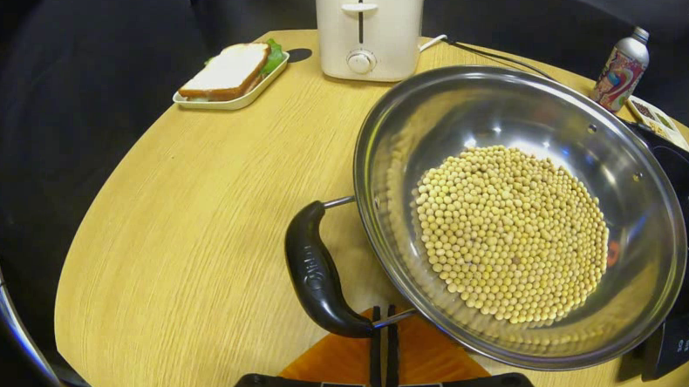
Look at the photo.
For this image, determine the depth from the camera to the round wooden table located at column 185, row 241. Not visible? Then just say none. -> 20.5 centimetres.
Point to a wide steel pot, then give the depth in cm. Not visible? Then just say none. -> column 517, row 137, 22.6 centimetres
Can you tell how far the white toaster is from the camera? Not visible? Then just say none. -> 24.2 centimetres.
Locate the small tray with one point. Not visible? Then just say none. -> column 235, row 102
